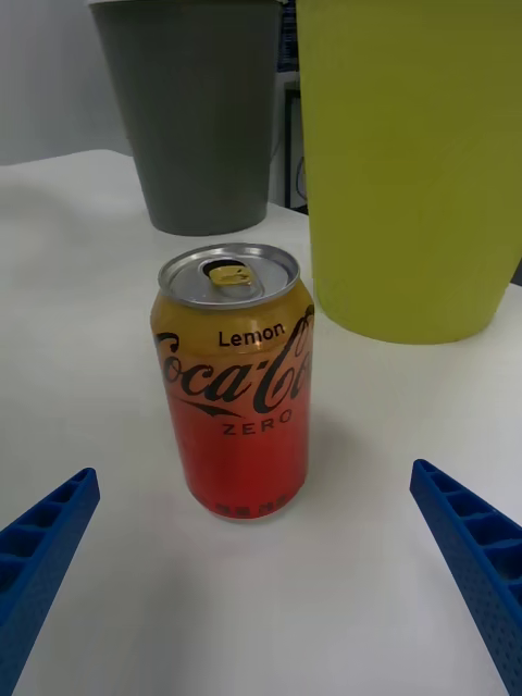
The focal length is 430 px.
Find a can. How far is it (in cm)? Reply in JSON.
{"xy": [233, 381], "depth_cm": 16.0}
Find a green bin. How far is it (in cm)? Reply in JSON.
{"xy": [413, 163], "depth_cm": 25.2}
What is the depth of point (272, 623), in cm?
17.8
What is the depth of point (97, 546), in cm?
20.7
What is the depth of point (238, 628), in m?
0.177
